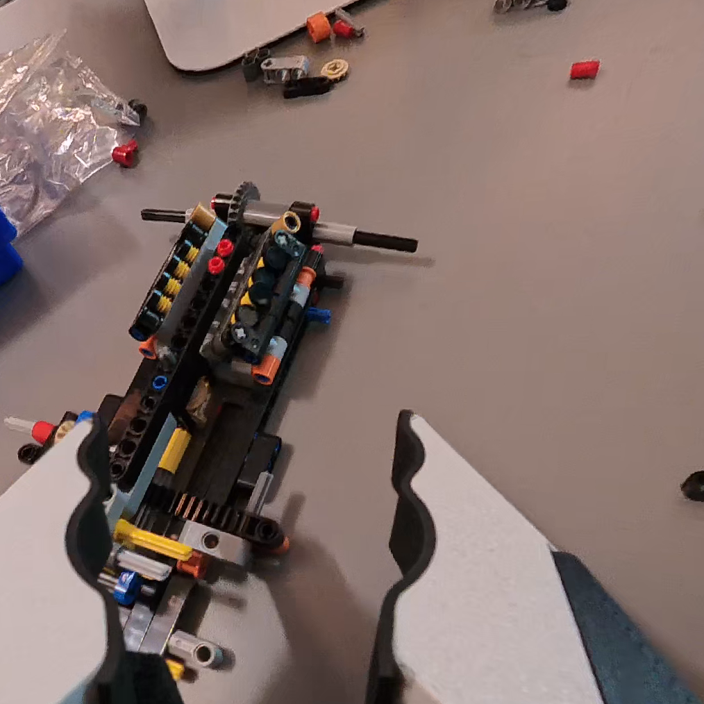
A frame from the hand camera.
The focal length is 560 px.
How far away from the viewer does the spot at pixel <34, 255> sit in millimeters? Use a full sentence.
Seen from the camera, the spot at pixel <34, 255> lies at a depth of 272 millimetres.
Compare the spot at pixel <253, 616> with the spot at pixel <35, 241>: which one is closer to the camera? Use a full sentence.
Between the spot at pixel <253, 616> and the spot at pixel <35, 241>, the lens is nearest to the spot at pixel <253, 616>.
Do you think the spot at pixel <353, 457> or the spot at pixel <577, 90> is closer to the camera? Use a full sentence.
In the depth comparison of the spot at pixel <353, 457> and the spot at pixel <577, 90>, the closer one is the spot at pixel <353, 457>.
how far is the spot at pixel <353, 457> from the spot at pixel <34, 255> in real life
Report lengths in millimeters. Use a full sentence.
The spot at pixel <34, 255> and the spot at pixel <353, 457> sit about 197 millimetres from each other.
